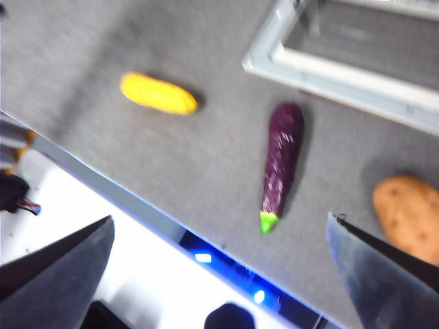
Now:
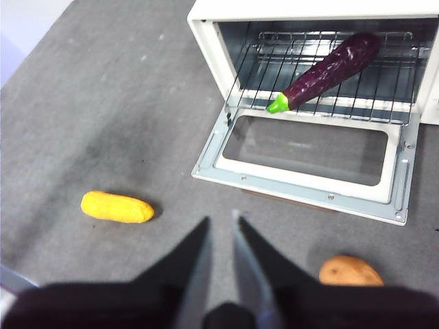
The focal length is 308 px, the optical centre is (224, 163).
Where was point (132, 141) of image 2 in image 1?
[176, 17]
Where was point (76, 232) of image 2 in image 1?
[117, 114]
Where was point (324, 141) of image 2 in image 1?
[413, 37]
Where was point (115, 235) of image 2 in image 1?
[156, 123]
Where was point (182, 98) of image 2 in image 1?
out of view
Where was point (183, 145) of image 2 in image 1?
[234, 27]
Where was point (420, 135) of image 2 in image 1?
out of view
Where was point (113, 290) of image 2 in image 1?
on the gripper
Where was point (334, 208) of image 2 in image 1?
[409, 122]
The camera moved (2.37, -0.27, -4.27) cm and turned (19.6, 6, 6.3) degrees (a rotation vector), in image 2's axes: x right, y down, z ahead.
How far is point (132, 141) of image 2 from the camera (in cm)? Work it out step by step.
In image 1: (176, 17)
Lens distortion: small
With the camera's turn undone = (176, 17) rotated by (-19.6, -6, -6.3) degrees = (139, 137)
Parallax in x = 139 - 132 = 7 px, too small to triangulate
Estimated depth: about 60.2 cm
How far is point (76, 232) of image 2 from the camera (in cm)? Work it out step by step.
In image 1: (117, 114)
Lens distortion: small
With the camera's turn undone = (117, 114) rotated by (-19.6, -6, -6.3) degrees = (79, 235)
Parallax in x = 79 - 76 = 3 px, too small to triangulate
Estimated depth: about 53.5 cm
